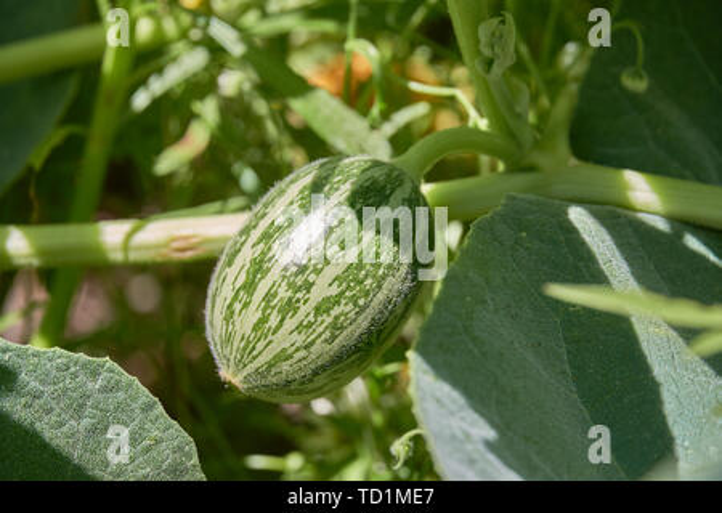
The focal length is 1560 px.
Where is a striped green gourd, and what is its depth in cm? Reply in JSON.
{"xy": [308, 292], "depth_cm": 52.3}
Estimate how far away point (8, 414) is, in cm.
52.3
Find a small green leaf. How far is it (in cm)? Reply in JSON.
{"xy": [498, 45], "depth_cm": 53.9}
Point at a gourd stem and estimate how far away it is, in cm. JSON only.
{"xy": [454, 146], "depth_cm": 56.3}
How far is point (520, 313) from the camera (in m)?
0.51
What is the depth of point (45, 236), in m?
0.61
